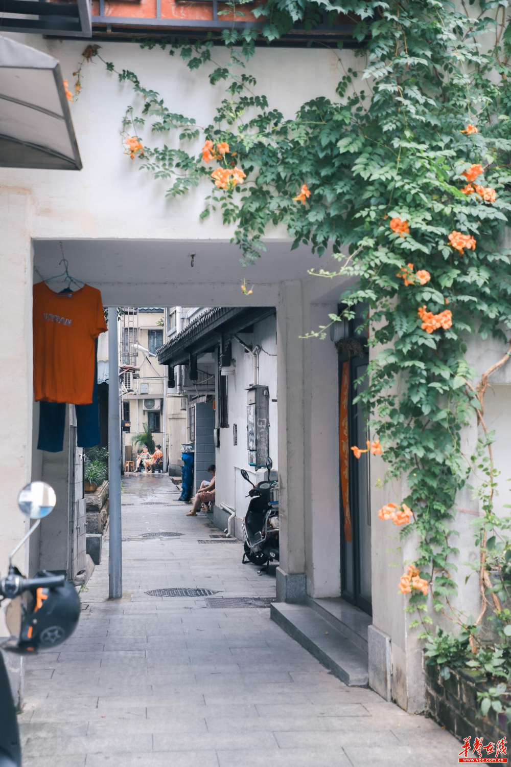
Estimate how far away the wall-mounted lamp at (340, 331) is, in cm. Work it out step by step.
Edge pixels: (336, 320), (336, 343)
Actual span ≈ 23.6 cm
Apparent span = 343 − 320 = 23 px
Focal length ≈ 780 px
Distance from the camera = focal length × actual span ÷ apparent span = 780 × 23.6 ÷ 23 = 800.3 cm
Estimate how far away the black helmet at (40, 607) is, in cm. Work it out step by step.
Edge pixels: (15, 567), (15, 653)
Actual span ≈ 30.4 cm
Apparent span = 653 − 567 = 86 px
Distance from the camera = focal length × actual span ÷ apparent span = 780 × 30.4 ÷ 86 = 275.7 cm
